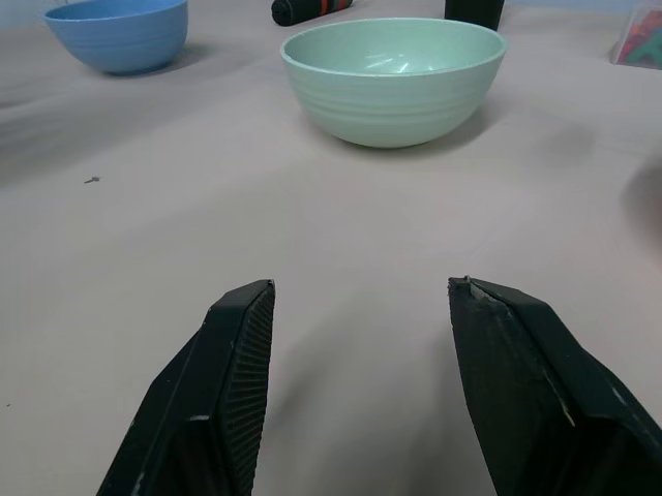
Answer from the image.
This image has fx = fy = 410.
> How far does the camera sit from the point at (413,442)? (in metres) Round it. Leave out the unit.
0.11
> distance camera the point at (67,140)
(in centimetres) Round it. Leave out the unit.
30
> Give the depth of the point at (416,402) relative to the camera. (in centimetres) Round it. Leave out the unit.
12
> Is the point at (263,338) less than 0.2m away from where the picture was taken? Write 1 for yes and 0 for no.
1
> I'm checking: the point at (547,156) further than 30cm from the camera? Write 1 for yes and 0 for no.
0
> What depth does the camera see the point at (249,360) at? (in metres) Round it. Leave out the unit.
0.07
